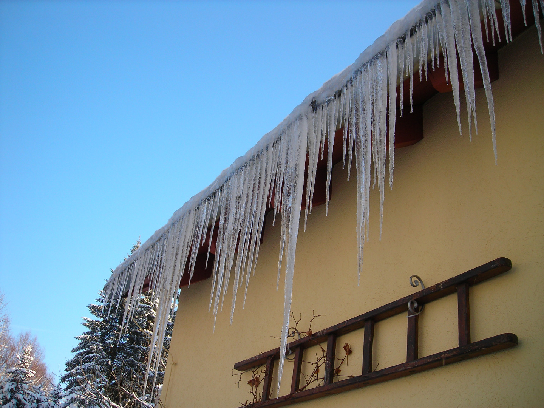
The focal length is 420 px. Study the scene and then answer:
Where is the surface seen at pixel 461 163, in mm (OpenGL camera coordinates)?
(926, 196, -2051)

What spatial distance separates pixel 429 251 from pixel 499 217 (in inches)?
14.3

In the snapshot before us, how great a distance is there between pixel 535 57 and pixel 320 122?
100cm

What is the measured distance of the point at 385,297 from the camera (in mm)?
2168

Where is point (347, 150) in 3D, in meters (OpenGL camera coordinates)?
(0.49, 0.35, -2.76)

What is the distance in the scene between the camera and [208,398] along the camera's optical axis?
10.7 ft

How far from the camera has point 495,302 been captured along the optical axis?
1659 mm

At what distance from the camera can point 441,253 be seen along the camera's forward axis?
6.48ft

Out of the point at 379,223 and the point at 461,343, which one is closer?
the point at 461,343

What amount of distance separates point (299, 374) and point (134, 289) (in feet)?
6.58

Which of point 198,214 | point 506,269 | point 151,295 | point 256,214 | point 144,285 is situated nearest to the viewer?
point 506,269

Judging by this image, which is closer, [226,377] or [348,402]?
[348,402]

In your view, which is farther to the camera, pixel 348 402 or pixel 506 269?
pixel 348 402

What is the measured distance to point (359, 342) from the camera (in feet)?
7.22

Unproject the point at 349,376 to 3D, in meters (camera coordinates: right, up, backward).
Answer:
(0.40, -0.89, -2.16)

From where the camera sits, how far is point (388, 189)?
96.0 inches

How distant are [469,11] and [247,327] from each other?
2.50 metres

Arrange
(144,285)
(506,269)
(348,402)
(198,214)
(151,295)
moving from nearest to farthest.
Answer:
(506,269) < (348,402) < (198,214) < (144,285) < (151,295)

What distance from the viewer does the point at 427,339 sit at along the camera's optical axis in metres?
1.85

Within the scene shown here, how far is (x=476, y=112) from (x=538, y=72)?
1.01ft

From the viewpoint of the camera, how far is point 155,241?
343cm

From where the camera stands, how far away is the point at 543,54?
1.86 m

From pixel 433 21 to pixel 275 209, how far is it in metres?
1.40
